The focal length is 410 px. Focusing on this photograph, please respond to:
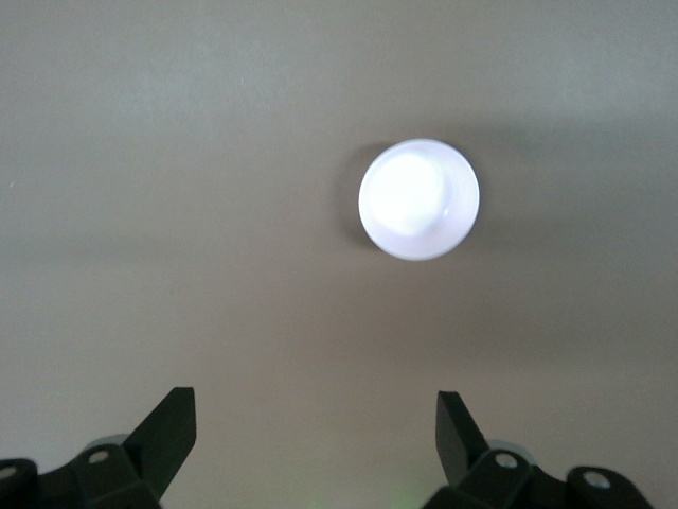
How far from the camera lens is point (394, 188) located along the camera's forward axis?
0.43 metres

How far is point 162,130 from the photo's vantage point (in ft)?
1.40

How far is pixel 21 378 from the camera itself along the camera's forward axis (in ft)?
1.73

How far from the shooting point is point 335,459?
1.830ft

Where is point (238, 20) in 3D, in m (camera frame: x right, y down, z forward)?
(-0.100, -0.230, 0.393)

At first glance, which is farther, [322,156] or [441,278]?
[441,278]

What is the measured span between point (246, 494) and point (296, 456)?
0.336 feet

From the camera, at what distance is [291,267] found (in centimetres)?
47.3

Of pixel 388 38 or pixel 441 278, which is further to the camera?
pixel 441 278

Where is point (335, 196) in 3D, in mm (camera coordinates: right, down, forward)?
(-8, -68, 448)

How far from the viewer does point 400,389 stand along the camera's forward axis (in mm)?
521

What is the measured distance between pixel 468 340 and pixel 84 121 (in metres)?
0.49

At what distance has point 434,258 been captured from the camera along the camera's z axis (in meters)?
0.47

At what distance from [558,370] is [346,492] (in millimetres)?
332

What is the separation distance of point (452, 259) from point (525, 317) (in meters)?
0.12

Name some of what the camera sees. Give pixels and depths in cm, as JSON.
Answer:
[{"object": "pink bowl", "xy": [418, 199], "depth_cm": 43.7}]

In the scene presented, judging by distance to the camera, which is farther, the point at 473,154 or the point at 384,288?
the point at 384,288

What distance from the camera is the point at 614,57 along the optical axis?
1.309 ft
